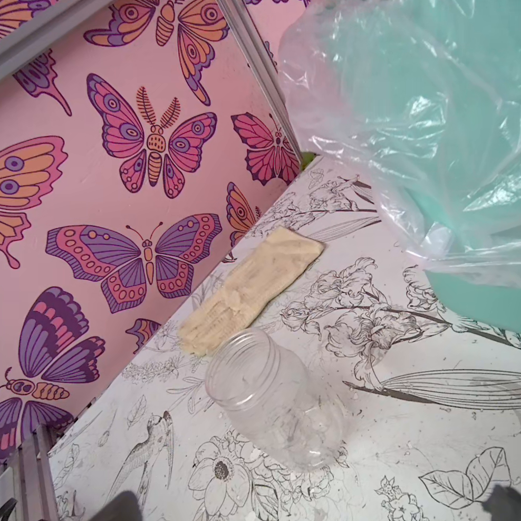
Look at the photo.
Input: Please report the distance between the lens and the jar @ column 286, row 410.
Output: Measured from the camera, the jar @ column 286, row 410 is 27.2 cm away.
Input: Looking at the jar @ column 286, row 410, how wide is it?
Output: The jar @ column 286, row 410 has a width of 6.6 cm.
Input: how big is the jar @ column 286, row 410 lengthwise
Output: In the real world, the longest dimension of the jar @ column 286, row 410 is about 13.9 cm.
